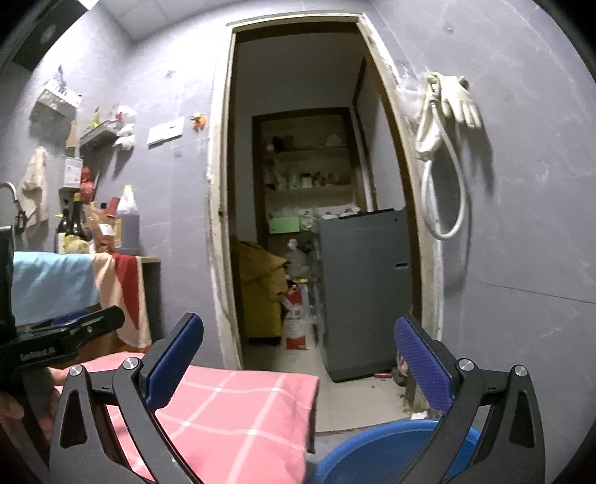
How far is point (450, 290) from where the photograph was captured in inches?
25.35

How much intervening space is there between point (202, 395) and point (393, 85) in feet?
3.677

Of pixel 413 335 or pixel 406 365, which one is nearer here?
pixel 413 335

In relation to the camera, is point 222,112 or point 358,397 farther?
point 358,397

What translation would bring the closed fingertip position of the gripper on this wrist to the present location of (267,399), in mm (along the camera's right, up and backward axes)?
(-41, -180, -144)

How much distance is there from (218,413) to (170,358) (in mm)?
268

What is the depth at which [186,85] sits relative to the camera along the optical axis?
73.5cm

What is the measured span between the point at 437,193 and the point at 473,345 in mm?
530

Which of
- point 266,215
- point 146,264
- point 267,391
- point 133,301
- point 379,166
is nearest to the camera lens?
point 267,391

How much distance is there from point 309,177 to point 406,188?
1.323 m

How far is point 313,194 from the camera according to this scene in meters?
1.984

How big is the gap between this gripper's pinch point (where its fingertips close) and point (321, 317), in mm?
1191

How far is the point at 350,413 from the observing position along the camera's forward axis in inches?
30.64

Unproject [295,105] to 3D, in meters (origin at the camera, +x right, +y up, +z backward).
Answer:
(0.002, 1.374, -1.897)

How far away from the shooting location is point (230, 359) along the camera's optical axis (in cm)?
70.7

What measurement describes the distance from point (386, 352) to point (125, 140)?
1.578m

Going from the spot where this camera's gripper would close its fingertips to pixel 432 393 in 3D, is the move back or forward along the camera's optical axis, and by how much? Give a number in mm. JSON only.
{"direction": "back", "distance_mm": 67}

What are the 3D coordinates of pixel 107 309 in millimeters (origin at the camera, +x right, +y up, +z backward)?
(-144, -47, -126)

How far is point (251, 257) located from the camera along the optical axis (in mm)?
1656

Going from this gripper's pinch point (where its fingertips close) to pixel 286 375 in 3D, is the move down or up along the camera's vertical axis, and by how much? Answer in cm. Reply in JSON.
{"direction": "down", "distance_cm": 18.1}

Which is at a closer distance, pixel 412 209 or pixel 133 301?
pixel 133 301

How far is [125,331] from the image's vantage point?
1.576 feet

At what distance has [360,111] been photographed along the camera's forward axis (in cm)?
168.9

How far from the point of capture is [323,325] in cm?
121.3

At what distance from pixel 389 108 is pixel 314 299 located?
129.1 centimetres

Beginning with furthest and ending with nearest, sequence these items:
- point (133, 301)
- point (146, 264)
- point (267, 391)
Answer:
1. point (146, 264)
2. point (133, 301)
3. point (267, 391)

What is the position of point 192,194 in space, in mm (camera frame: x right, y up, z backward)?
(-354, 186, -718)
